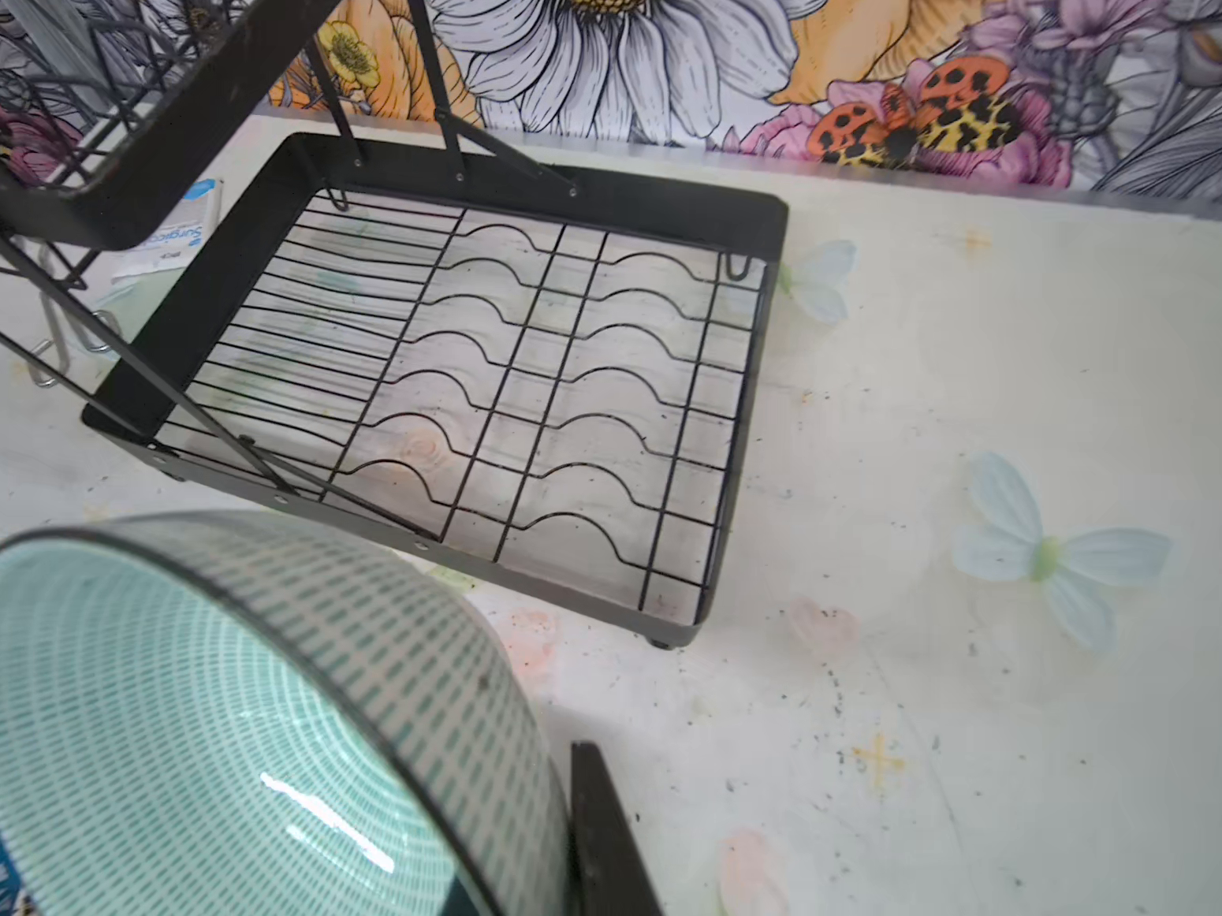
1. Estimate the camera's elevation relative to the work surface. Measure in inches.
Approximately 13.0 inches.
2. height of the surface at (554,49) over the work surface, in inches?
Approximately 2.2 inches.
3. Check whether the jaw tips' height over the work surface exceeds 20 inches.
No.
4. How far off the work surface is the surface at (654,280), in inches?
Approximately 0.7 inches.
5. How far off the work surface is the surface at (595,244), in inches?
Approximately 0.9 inches.
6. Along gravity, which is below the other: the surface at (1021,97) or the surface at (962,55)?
The surface at (1021,97).
